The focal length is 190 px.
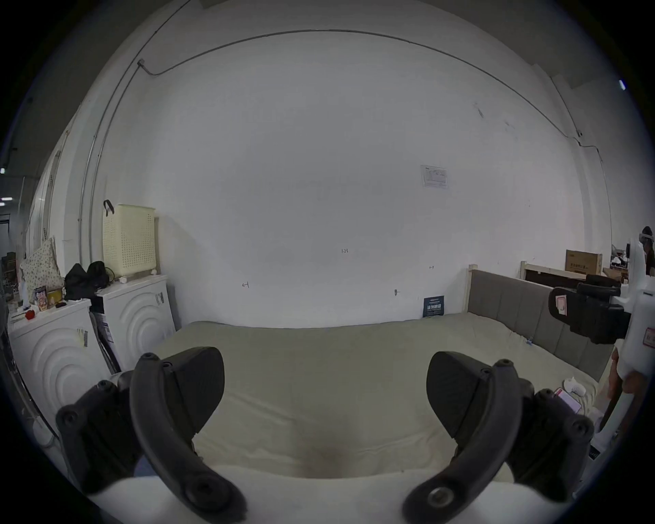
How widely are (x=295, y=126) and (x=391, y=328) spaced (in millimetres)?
1420

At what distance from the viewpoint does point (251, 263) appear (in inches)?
45.43

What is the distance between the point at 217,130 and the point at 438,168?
1.60 m

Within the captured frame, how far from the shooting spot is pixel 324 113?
105.0 centimetres

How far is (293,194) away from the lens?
3.665ft

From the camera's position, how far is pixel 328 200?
112.8 centimetres

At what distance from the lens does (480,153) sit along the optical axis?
3.567 feet

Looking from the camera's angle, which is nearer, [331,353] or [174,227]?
[331,353]

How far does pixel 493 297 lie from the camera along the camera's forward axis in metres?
0.90

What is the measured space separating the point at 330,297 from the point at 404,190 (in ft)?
2.75

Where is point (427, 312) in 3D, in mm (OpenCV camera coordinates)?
(711, 354, 1234)

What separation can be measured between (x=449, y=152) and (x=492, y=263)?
935 mm

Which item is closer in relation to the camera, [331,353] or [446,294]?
[331,353]

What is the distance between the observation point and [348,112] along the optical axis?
105.1cm

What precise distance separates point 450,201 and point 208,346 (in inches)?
68.63

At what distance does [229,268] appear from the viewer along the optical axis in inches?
45.37

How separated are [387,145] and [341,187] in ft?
1.44

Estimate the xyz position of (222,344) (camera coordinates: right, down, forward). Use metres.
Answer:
(-0.562, 0.432, 0.876)

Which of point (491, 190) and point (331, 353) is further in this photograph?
point (491, 190)

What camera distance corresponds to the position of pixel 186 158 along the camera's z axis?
105.4cm

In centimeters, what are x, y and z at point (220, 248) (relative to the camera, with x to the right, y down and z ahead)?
(-69.6, -9.6, 113.7)
